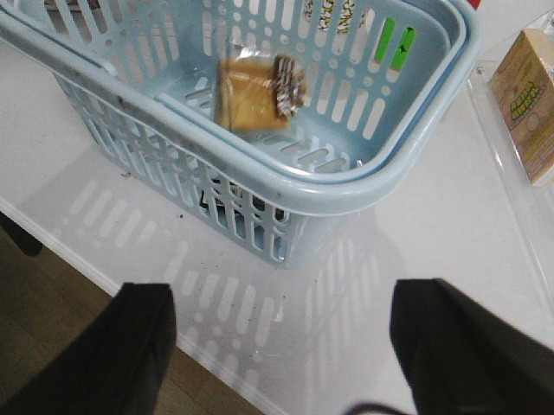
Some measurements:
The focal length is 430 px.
closer to viewer the small carton seen at x=528, y=107 vs point x=365, y=54 = point x=365, y=54
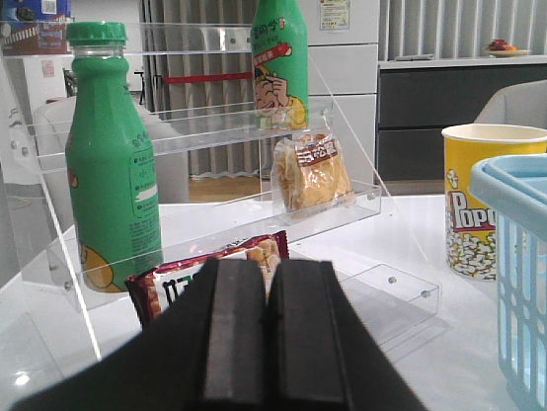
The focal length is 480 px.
closer to viewer the maroon-edged cracker bag seen at x=166, y=285 vs the bread seen at x=314, y=171 = the maroon-edged cracker bag
